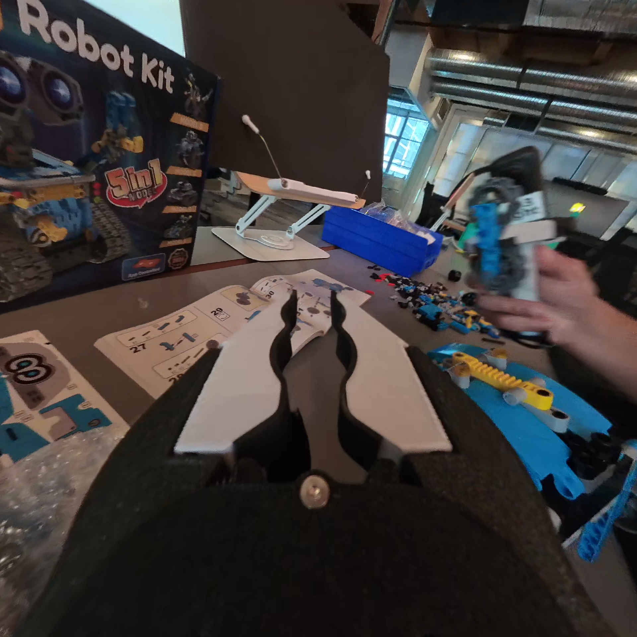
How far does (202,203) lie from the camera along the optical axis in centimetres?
303.9

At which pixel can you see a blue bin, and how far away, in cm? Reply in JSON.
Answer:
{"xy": [376, 237], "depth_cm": 65.5}

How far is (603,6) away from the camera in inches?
88.77

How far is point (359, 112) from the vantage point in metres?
0.524

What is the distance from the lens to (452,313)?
51.5cm

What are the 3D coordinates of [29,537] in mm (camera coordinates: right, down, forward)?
(-99, 75, 91)

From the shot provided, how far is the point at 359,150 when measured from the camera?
0.545 meters

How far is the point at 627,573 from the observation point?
0.183 meters

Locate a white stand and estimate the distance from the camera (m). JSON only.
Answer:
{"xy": [265, 250], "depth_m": 0.526}

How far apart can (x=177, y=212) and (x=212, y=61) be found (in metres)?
0.184

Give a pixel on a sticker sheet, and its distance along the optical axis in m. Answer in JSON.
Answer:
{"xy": [37, 389], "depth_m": 0.178}

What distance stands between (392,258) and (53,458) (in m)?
0.648

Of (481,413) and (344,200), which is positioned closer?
(481,413)

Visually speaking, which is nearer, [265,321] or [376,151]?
[265,321]

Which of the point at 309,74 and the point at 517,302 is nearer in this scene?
the point at 517,302

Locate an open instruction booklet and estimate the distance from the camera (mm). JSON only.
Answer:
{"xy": [193, 331], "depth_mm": 262}

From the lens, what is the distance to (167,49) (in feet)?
0.729

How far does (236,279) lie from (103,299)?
0.162m

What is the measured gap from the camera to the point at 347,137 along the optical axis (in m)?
0.509

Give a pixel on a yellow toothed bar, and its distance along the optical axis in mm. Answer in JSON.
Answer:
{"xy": [499, 379], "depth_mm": 149}

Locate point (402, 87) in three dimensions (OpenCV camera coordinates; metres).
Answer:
(1.503, -4.120, 4.758)

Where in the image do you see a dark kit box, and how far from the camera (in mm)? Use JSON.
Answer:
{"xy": [87, 155], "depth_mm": 213}

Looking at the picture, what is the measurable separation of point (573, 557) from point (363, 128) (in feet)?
2.163
